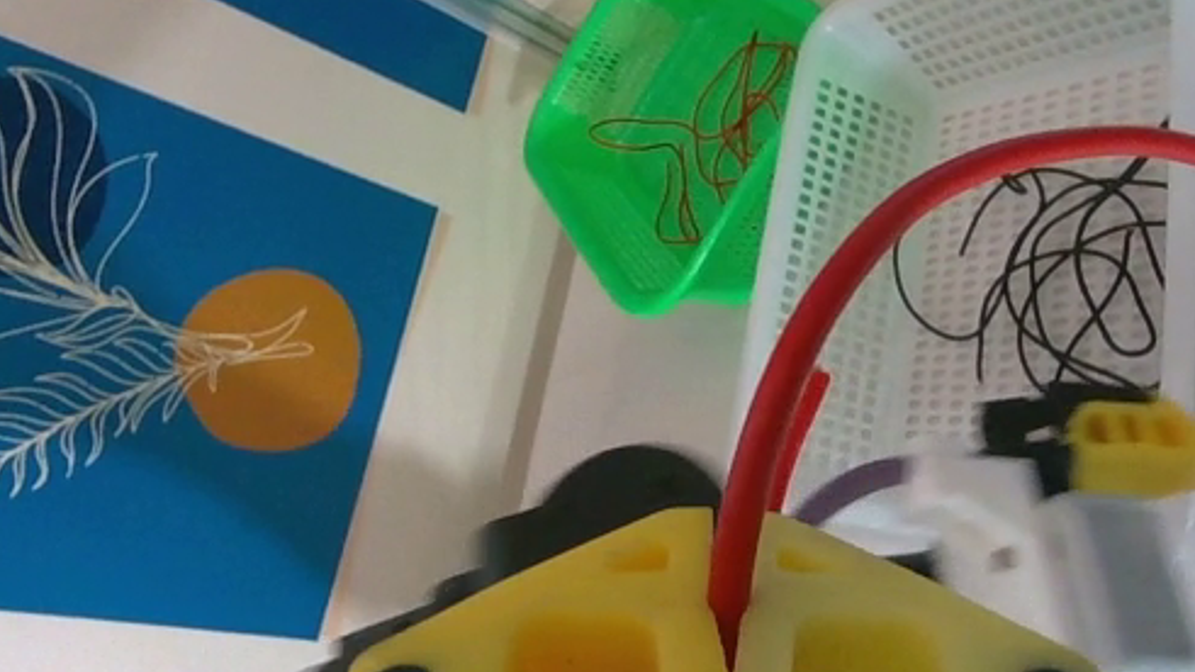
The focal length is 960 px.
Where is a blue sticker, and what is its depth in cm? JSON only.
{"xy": [174, 315], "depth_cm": 79.7}
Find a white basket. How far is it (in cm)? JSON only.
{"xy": [1055, 20], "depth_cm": 57.2}
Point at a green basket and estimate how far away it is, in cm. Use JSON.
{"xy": [651, 149], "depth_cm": 94.2}
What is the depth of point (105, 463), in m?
0.748
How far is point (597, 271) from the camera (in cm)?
75.1
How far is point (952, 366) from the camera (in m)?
0.583
